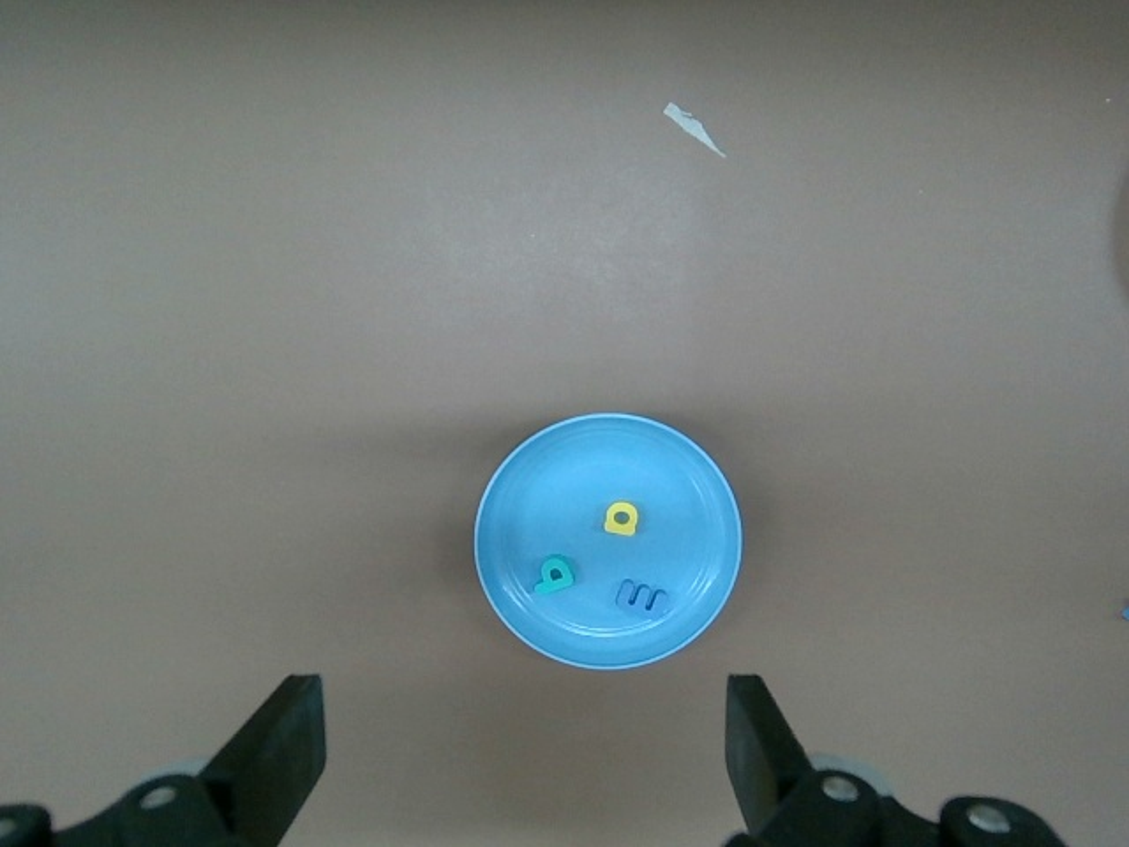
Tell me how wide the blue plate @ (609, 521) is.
19.6 centimeters

